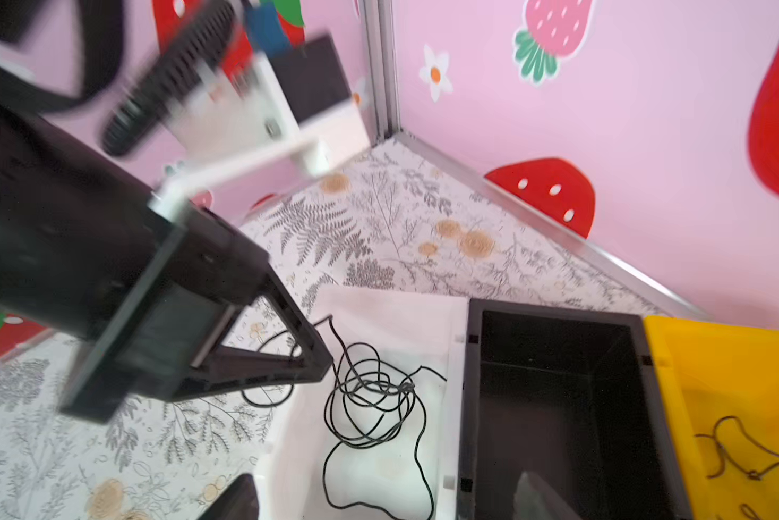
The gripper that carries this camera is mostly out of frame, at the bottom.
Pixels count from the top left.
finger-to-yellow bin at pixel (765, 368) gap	30 cm
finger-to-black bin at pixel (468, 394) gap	15 cm
